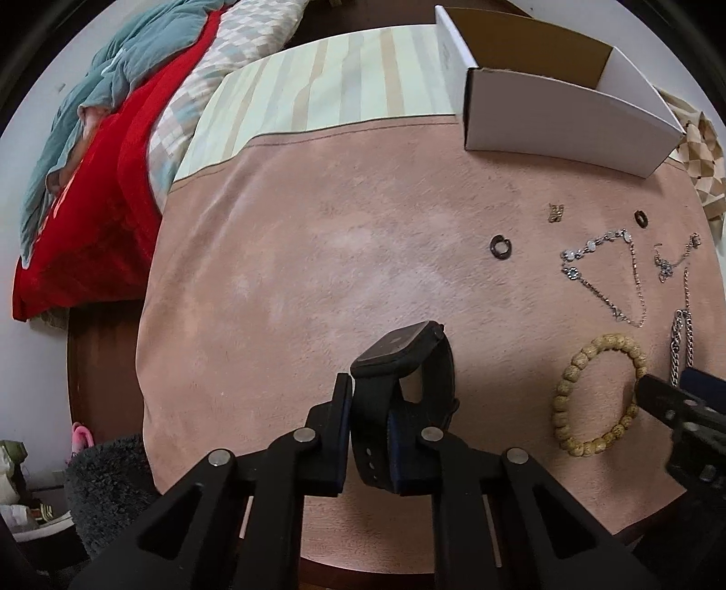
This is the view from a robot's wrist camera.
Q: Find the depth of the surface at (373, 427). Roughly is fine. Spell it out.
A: ninety-four millimetres
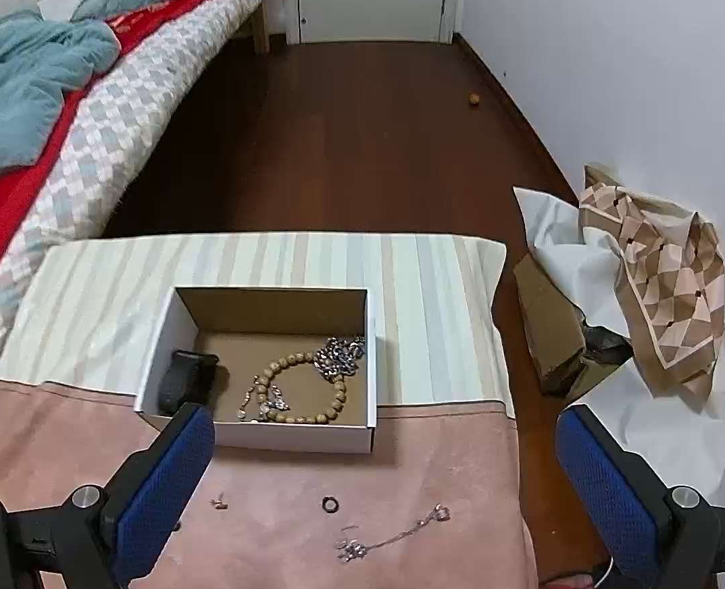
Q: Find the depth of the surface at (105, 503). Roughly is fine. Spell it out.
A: sixty-four millimetres
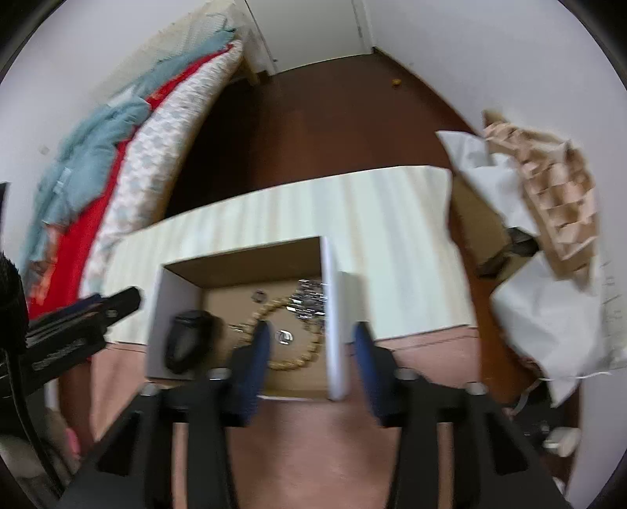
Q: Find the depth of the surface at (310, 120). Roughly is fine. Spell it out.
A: one thousand one hundred fourteen millimetres
